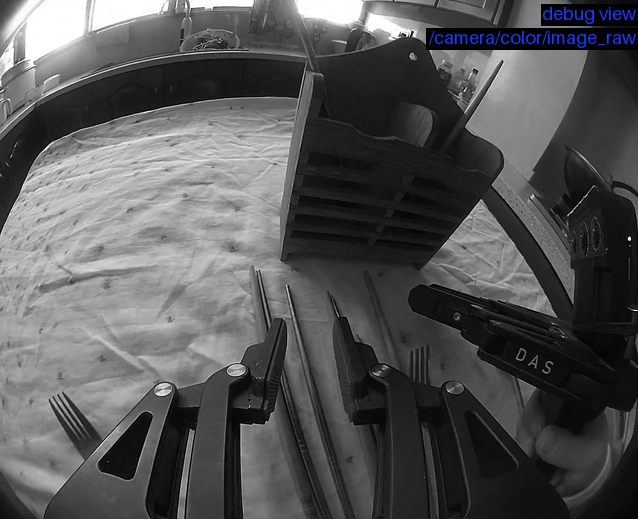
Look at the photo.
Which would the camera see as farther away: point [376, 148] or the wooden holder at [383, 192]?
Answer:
The wooden holder at [383, 192].
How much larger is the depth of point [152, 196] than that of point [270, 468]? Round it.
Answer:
Around 4 in.
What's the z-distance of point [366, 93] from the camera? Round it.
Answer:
Around 6 in.
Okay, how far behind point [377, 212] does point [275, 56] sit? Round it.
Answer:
Around 24 in.
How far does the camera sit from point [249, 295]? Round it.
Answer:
Around 7 in.
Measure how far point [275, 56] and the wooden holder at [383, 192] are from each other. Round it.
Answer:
Around 42 in.
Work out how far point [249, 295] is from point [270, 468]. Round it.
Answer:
Around 5 in.
